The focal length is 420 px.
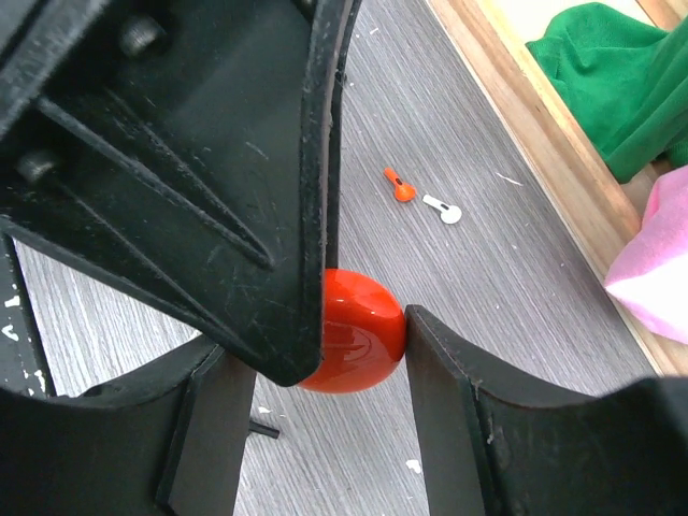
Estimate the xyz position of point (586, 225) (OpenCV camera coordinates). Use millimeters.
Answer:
(196, -30, 330)

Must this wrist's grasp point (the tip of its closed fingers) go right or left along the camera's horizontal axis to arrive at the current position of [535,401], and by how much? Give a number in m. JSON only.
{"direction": "right", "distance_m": 0.033}

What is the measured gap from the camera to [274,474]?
0.878ft

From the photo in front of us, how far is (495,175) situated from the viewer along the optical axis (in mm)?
358

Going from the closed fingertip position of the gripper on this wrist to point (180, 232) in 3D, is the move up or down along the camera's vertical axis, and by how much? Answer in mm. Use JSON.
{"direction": "up", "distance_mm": 24}

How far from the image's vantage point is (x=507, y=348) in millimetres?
313

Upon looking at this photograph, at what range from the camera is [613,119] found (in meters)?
0.36

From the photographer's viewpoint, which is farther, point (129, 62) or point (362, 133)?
point (362, 133)

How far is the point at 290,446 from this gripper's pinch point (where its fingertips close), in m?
0.16

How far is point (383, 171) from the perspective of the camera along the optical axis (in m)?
0.34

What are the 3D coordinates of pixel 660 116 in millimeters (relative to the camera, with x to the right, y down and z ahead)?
(193, -88, 251)

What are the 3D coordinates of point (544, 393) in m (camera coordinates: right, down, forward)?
(0.035, 0.022, 0.070)

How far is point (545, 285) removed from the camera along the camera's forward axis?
332 millimetres

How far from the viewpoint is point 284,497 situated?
0.26 meters

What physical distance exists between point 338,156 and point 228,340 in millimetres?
60

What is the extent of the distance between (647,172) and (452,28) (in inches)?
8.28

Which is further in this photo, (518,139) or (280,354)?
(518,139)

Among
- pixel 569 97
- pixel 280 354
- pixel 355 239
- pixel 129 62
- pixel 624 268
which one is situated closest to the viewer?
pixel 129 62

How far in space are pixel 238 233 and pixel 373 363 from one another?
66mm

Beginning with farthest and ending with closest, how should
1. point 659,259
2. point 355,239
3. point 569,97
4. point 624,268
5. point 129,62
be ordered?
point 569,97, point 355,239, point 624,268, point 659,259, point 129,62

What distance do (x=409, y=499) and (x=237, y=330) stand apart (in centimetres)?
23.2

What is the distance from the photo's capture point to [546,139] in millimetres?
336

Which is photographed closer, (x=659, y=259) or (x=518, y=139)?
(x=659, y=259)

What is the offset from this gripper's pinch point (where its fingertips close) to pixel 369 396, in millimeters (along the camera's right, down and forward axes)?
(23, 74, 140)

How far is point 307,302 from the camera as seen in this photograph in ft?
0.32

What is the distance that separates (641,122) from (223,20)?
0.34 m

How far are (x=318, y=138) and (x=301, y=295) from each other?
3.8 centimetres
